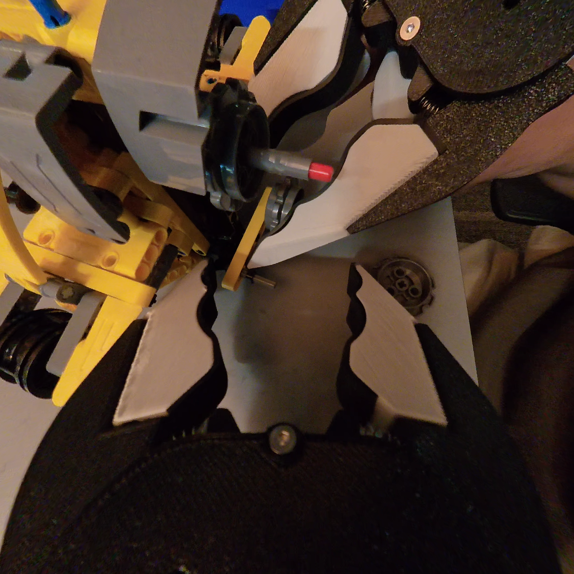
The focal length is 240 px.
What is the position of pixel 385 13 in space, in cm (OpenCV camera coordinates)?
(3.4, -9.3, 8.2)

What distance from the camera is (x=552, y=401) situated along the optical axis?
0.162 metres

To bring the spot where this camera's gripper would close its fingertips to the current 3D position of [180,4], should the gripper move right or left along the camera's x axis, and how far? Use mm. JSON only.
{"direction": "left", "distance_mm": 21}

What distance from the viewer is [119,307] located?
0.291 feet

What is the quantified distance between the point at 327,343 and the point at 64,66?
147 mm

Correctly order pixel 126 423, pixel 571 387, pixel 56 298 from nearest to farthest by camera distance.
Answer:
pixel 126 423 → pixel 56 298 → pixel 571 387

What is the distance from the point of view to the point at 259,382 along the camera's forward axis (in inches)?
5.69

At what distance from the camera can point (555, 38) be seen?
63mm

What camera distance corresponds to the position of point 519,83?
0.222 ft

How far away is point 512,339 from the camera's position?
0.199m

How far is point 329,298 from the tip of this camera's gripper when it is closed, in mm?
35

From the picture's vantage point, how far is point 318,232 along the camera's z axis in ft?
0.359

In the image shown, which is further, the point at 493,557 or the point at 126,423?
the point at 126,423

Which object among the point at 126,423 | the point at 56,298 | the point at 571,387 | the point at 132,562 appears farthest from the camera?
the point at 571,387

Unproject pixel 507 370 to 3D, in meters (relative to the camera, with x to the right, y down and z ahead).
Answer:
(0.177, 0.067, 0.193)

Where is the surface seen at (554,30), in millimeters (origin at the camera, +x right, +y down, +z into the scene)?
(70, -67, 63)

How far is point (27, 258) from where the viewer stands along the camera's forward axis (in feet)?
0.241

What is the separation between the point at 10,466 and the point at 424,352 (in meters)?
0.230

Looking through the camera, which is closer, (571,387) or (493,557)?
(493,557)

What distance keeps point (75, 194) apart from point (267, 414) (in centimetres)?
13.1

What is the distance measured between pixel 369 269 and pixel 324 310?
0.041 meters

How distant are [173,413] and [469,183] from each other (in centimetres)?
16.7

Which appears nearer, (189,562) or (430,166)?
(189,562)

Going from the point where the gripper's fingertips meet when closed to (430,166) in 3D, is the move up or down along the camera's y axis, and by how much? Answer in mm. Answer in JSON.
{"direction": "up", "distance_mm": 28}

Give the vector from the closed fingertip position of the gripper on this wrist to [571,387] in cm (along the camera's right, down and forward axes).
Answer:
(18.4, 7.9, 0.3)

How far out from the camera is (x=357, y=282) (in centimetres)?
12.1

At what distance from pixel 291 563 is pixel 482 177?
0.164 metres
